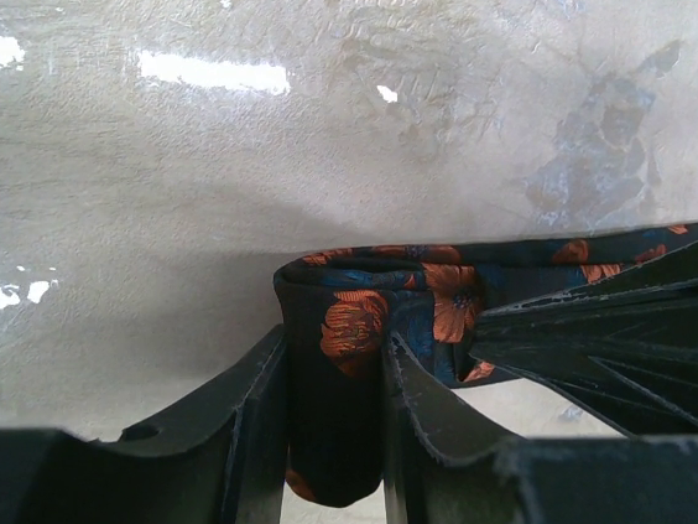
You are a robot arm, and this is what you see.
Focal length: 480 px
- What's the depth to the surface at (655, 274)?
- Around 0.126 metres.
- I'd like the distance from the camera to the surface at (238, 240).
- Approximately 0.159 metres.
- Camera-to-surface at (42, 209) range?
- The depth is 0.133 metres.
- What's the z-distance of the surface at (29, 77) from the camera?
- Maybe 0.124 metres.
